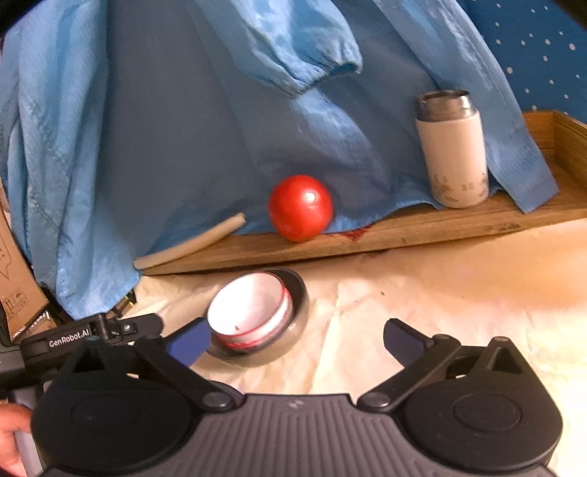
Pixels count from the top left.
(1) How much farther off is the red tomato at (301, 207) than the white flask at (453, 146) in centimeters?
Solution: 7.1
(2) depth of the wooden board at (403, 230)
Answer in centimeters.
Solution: 24.4
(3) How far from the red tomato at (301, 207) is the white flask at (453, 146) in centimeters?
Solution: 15.8
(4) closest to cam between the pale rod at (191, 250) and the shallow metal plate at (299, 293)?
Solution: shallow metal plate
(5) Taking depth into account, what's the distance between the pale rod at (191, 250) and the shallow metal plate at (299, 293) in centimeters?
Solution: 20.5
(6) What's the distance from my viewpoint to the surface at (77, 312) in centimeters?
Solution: 34.4
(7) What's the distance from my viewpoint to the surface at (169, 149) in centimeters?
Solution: 33.3
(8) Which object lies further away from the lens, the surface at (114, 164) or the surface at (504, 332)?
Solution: surface at (114, 164)
